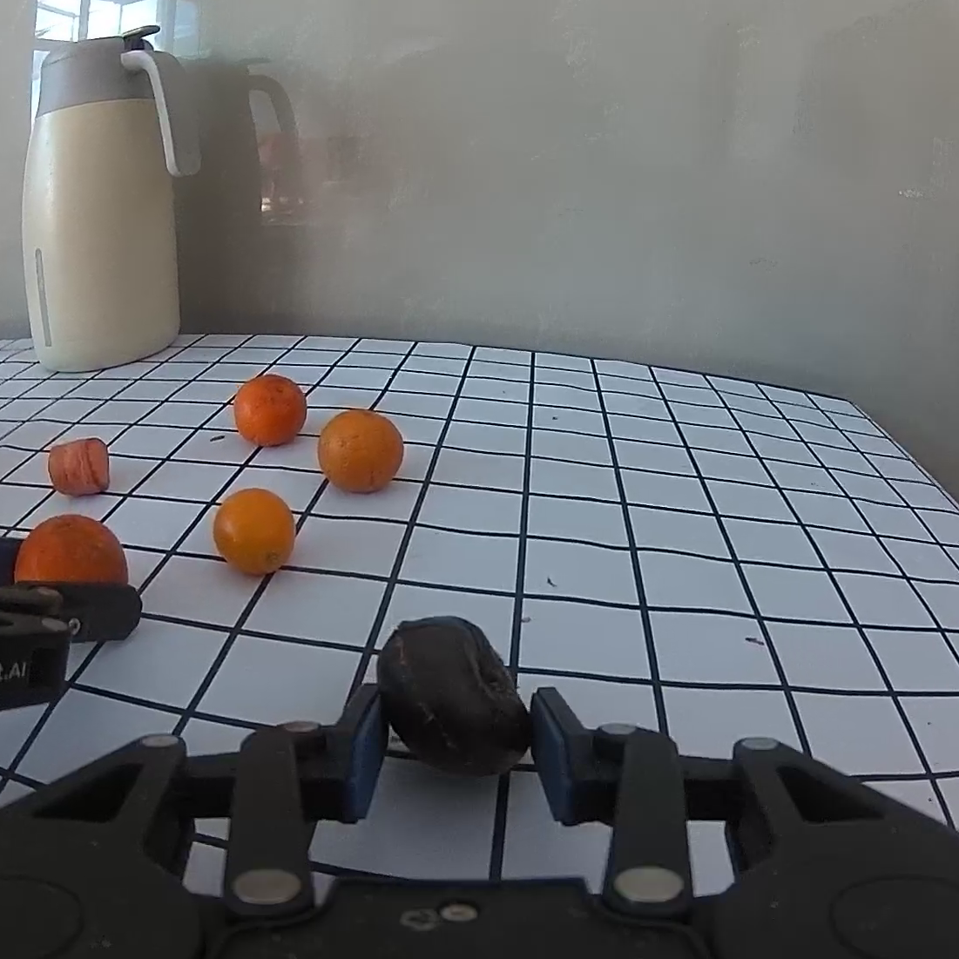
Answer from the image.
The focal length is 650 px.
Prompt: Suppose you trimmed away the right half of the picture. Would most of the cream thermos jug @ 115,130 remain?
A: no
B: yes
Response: B

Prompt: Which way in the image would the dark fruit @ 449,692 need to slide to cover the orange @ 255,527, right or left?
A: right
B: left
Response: B

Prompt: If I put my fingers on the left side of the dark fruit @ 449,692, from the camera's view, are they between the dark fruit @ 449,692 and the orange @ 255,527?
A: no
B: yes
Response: B

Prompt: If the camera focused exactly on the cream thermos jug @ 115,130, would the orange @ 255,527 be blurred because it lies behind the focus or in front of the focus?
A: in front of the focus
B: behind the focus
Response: A

